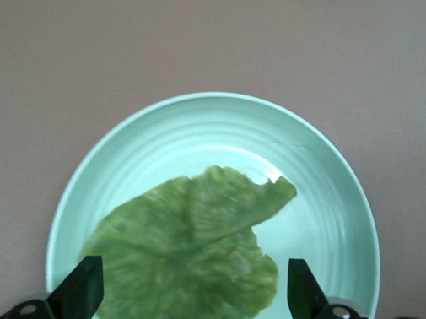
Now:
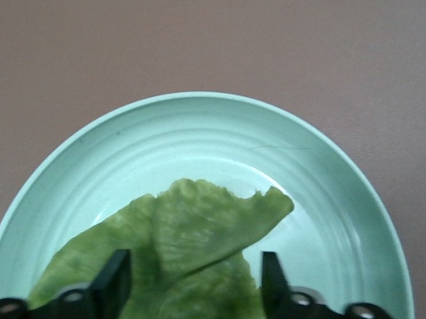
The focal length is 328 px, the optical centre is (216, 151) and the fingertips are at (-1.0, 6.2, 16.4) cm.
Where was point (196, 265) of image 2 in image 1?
[222, 235]
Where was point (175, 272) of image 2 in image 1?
[205, 238]
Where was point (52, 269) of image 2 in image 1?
[102, 230]
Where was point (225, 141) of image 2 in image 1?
[243, 134]
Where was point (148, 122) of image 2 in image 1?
[182, 114]
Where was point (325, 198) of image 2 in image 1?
[320, 188]
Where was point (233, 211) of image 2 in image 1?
[251, 194]
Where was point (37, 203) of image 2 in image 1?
[90, 176]
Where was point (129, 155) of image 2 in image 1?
[164, 140]
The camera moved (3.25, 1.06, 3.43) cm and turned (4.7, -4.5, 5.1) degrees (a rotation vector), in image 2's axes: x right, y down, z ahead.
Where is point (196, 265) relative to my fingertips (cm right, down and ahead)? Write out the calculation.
Match in image 1: (222, 235)
Lens distortion: small
With the camera's turn undone = (222, 235) rotated by (-4.7, 4.5, -5.1) degrees = (257, 263)
Disparity in x = 257 - 196 = 61 px
Pixels from centre = 257 - 216 = 41 px
Depth = (focal length * move right - pixels from centre * move ahead) / disparity = (328 * 3.25 - 41 * 3.43) / 61 = (1066 - 140.63) / 61 = 925.37 / 61 = 15.2 cm
Right of the camera = (x - centre x) * depth / focal length = (196 - 216) * 15.2 / 328 = -0.9 cm
Down from the camera = (y - centre y) * depth / focal length = (265 - 151) * 15.2 / 328 = 5.3 cm
From the fingertips = (right, down, depth) - fingertips = (-0.9, 5.3, 15.2) - (-1.0, 6.2, 16.4) = (0.1, -0.9, -1.2) cm
Between the fingers? yes
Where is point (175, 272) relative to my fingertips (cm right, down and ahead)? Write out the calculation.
Match in image 1: (205, 238)
Lens distortion: small
With the camera's turn undone = (205, 238) rotated by (-4.7, 4.5, -5.1) degrees = (240, 267)
Disparity in x = 240 - 175 = 65 px
Pixels from centre = 240 - 216 = 24 px
Depth = (focal length * move right - pixels from centre * move ahead) / disparity = (328 * 3.25 - 24 * 3.43) / 65 = (1066 - 82.32) / 65 = 983.68 / 65 = 15.1 cm
Right of the camera = (x - centre x) * depth / focal length = (175 - 216) * 15.1 / 328 = -1.9 cm
Down from the camera = (y - centre y) * depth / focal length = (272 - 151) * 15.1 / 328 = 5.6 cm
From the fingertips = (right, down, depth) - fingertips = (-1.9, 5.6, 15.1) - (-1.0, 6.2, 16.4) = (-0.9, -0.6, -1.3) cm
Between the fingers? yes
